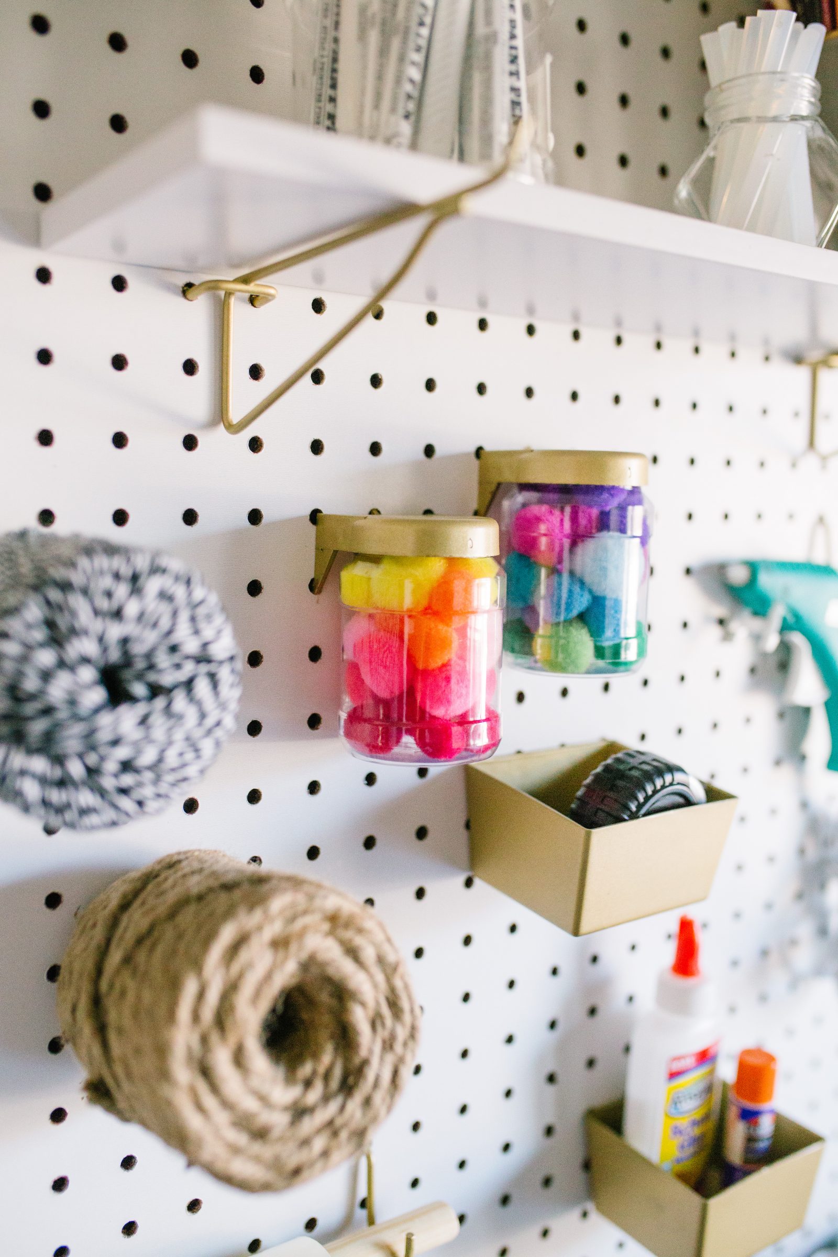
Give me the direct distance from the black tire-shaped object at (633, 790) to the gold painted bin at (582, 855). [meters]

Somewhere around 0.033 meters.

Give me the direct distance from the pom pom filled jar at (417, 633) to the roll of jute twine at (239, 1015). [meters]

Somewhere around 0.121 meters.

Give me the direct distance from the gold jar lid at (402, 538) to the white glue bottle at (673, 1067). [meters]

Somewhere around 0.244 meters.

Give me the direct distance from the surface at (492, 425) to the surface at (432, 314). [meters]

Somewhere around 0.044 meters.

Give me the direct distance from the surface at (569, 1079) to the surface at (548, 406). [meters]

Somewhere around 0.255 meters.

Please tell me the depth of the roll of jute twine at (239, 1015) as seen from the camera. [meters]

Roughly 0.341 meters from the viewpoint.

